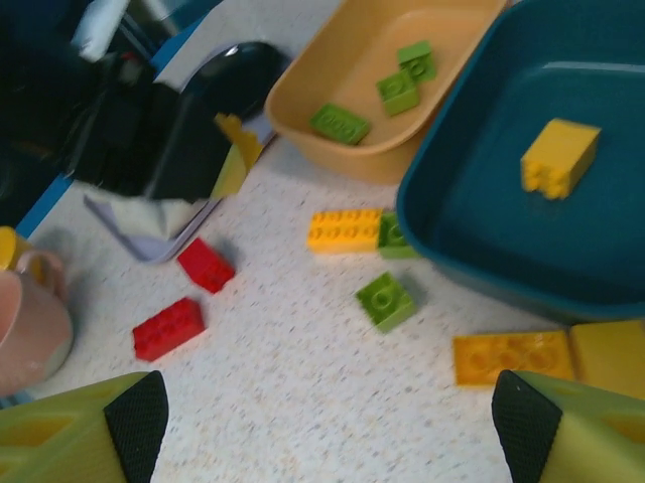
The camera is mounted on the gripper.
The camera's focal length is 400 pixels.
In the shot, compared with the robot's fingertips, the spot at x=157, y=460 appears lower.
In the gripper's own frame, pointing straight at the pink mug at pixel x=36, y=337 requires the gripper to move down.
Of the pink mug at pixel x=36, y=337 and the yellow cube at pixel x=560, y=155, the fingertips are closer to the yellow cube.
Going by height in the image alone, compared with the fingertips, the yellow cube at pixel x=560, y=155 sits higher.
